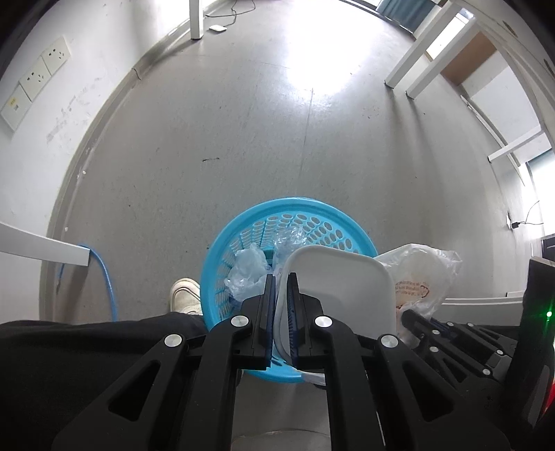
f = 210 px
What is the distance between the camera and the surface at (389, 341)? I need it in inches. Depth: 2.5 inches.
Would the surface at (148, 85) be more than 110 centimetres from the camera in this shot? No.
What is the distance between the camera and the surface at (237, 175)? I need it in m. The surface at (237, 175) sits about 0.540 metres away.
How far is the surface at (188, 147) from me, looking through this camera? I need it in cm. 52.8 centimetres, roughly.
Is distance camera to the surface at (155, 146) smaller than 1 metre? Yes.
